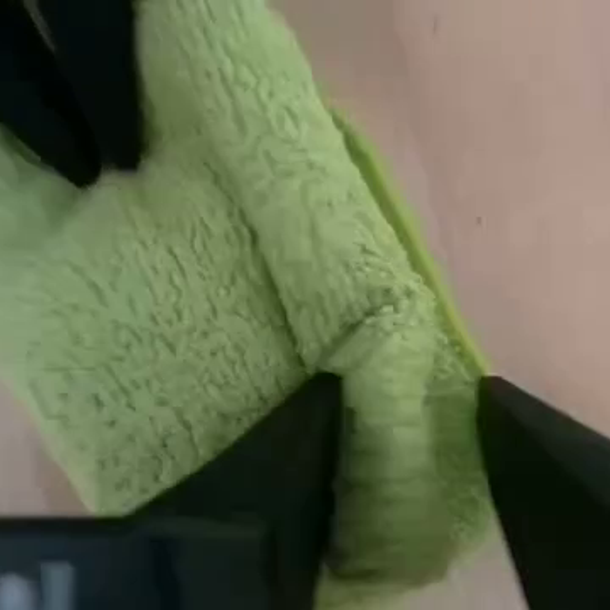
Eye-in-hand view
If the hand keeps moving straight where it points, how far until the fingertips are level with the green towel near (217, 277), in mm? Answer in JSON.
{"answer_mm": 8}
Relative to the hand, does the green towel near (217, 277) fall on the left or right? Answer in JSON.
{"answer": "left"}
